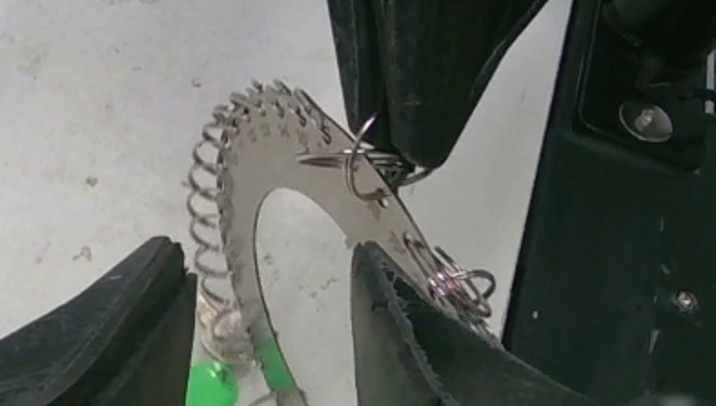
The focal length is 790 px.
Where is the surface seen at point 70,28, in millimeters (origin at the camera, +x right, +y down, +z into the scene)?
(-149, -91, 393)

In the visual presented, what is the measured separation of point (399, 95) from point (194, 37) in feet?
0.936

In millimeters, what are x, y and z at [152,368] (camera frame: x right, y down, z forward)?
(-29, 23, 109)

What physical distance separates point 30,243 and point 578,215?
259 millimetres

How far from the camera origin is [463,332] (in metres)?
0.099

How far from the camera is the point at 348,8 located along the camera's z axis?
0.145 meters

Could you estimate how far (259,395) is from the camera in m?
0.313

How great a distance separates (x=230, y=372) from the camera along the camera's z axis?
1.023 ft

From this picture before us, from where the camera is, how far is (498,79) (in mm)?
443

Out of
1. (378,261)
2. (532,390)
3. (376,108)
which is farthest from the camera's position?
(376,108)

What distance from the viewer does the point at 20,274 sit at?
0.315 meters

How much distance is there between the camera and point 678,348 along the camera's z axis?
14.59 inches

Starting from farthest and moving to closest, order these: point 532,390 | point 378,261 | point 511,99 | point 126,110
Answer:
point 511,99 > point 126,110 > point 378,261 > point 532,390

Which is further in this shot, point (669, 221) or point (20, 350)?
point (669, 221)

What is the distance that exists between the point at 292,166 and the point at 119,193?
0.199 meters

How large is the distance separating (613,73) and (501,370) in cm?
40.2

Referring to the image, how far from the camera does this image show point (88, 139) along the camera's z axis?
14.15 inches

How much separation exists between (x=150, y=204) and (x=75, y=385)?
27.7cm

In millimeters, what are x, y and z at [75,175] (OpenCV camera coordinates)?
(-128, -12, 347)

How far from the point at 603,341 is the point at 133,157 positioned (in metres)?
0.229

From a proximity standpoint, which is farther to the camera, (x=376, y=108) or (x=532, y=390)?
(x=376, y=108)

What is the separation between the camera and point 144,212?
34.5cm

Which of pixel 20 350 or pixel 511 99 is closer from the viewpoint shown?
pixel 20 350
